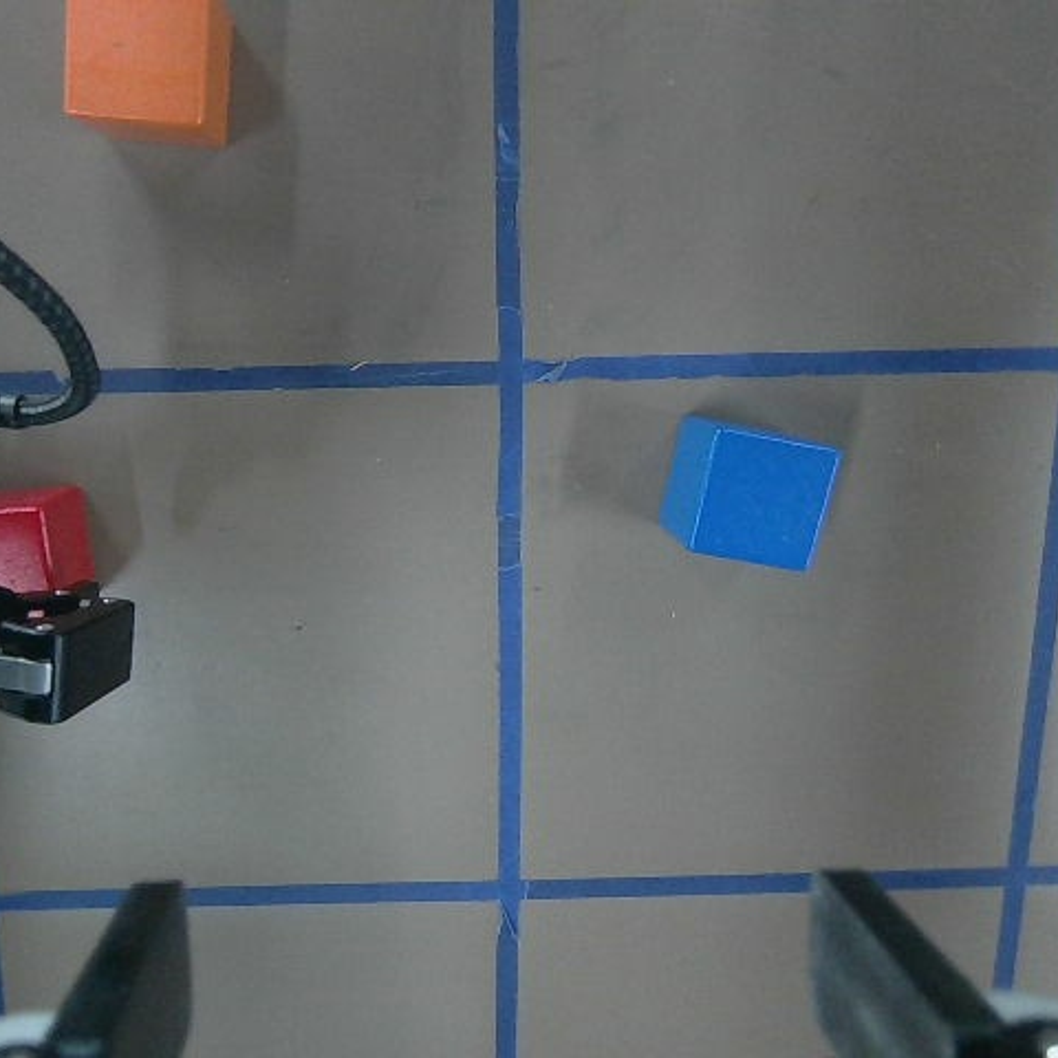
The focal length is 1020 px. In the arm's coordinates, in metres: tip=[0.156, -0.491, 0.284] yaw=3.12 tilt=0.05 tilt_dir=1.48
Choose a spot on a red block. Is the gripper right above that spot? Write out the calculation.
Red block: pixel (23, 541)
Where the gripper would land: (449, 568)
Offset right in the image ≈ -0.165 m
Offset up in the image ≈ 0.022 m
Image right, in the arm's axes = (cos(yaw), sin(yaw)) = (cos(3.12), sin(3.12)) = (-1.000, 0.022)
Image up, in the arm's axes = (-sin(yaw), cos(yaw)) = (-0.022, -1.000)
Move = offset right * image right + offset up * image up = -0.165 * (-1.000, 0.022) + 0.022 * (-0.022, -1.000) = (0.165, -0.026) m
New position = tip + move = (0.156, -0.491) + (0.165, -0.026) = (0.321, -0.517) m
Distance to move = sqrt(0.165^2 + (-0.026)^2) = 0.167 m
Lined up (within 0.02 m)? 0.167 >= 0.02, so no
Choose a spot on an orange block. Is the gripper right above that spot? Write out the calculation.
Orange block: pixel (144, 60)
Where the gripper would land: (449, 568)
Offset right in the image ≈ -0.107 m
Offset up in the image ≈ 0.195 m
Image right, in the arm's axes = (cos(yaw), sin(yaw)) = (cos(3.12), sin(3.12)) = (-1.000, 0.022)
Image up, in the arm's axes = (-sin(yaw), cos(yaw)) = (-0.022, -1.000)
Move = offset right * image right + offset up * image up = -0.107 * (-1.000, 0.022) + 0.195 * (-0.022, -1.000) = (0.103, -0.197) m
New position = tip + move = (0.156, -0.491) + (0.103, -0.197) = (0.259, -0.688) m
Distance to move = sqrt(0.103^2 + (-0.197)^2) = 0.222 m
Lined up (within 0.02 m)? 0.222 >= 0.02, so no
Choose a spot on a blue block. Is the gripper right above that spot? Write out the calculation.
Blue block: pixel (748, 490)
Where the gripper would land: (449, 568)
Offset right in the image ≈ 0.112 m
Offset up in the image ≈ 0.038 m
Image right, in the arm's axes = (cos(yaw), sin(yaw)) = (cos(3.12), sin(3.12)) = (-1.000, 0.022)
Image up, in the arm's axes = (-sin(yaw), cos(yaw)) = (-0.022, -1.000)
Move = offset right * image right + offset up * image up = 0.112 * (-1.000, 0.022) + 0.038 * (-0.022, -1.000) = (-0.113, -0.036) m
New position = tip + move = (0.156, -0.491) + (-0.113, -0.036) = (0.043, -0.527) m
Distance to move = sqrt((-0.113)^2 + (-0.036)^2) = 0.119 m
Lined up (within 0.02 m)? 0.119 >= 0.02, so no
